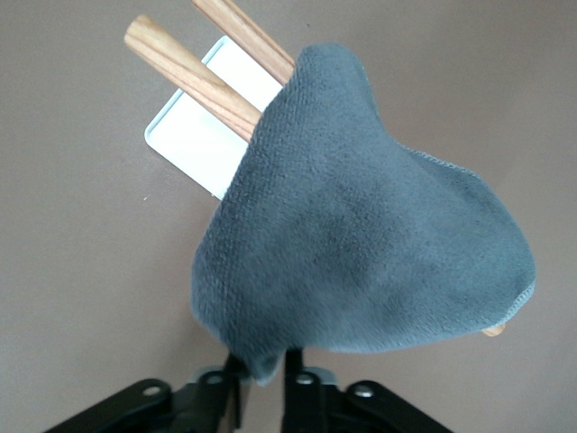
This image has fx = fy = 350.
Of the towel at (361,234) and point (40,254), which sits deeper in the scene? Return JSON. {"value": "point (40,254)"}
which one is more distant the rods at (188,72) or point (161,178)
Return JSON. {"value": "point (161,178)"}
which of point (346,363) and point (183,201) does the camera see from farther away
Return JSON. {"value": "point (346,363)"}
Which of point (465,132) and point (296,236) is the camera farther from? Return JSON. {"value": "point (465,132)"}
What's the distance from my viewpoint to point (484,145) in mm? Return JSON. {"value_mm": 327}
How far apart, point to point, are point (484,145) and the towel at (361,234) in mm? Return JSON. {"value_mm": 259}
